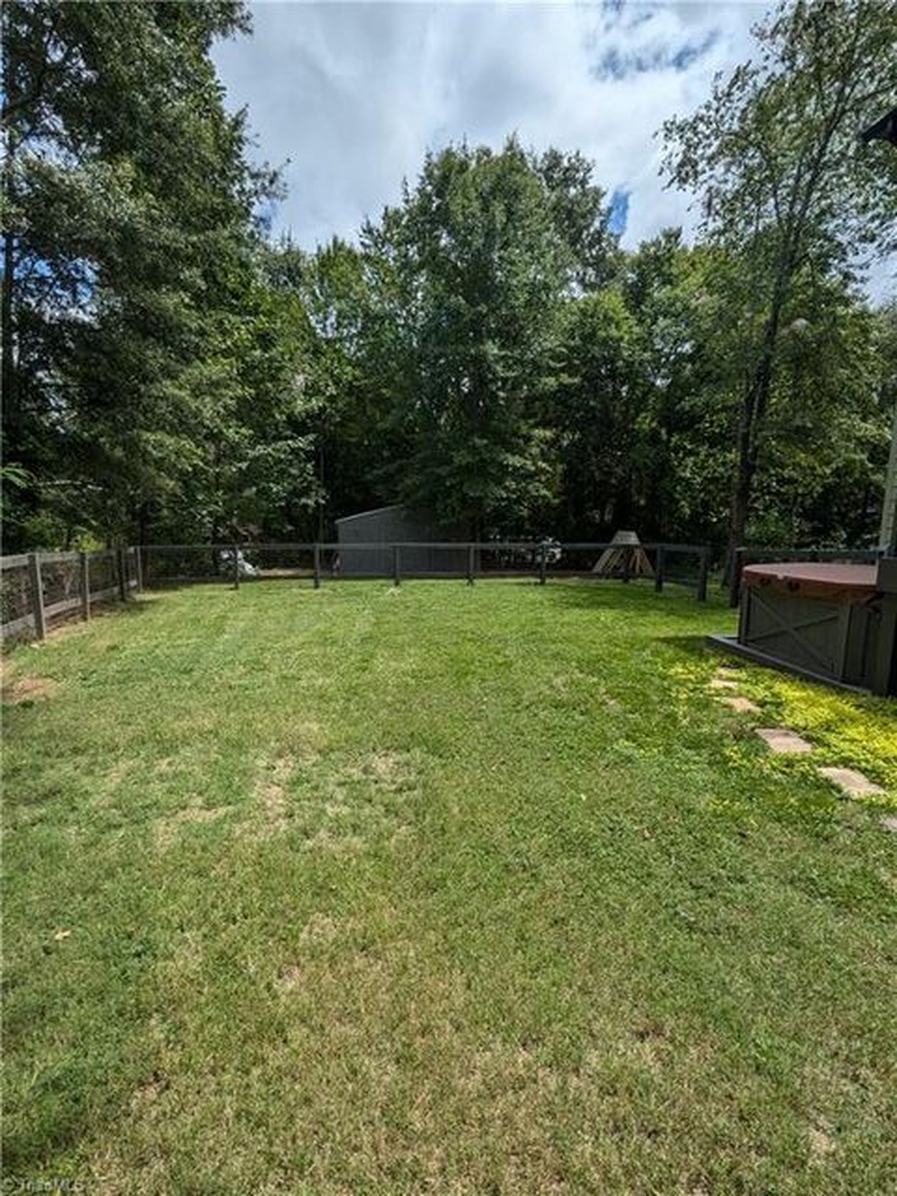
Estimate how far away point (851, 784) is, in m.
3.29
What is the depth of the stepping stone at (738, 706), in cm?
451.6
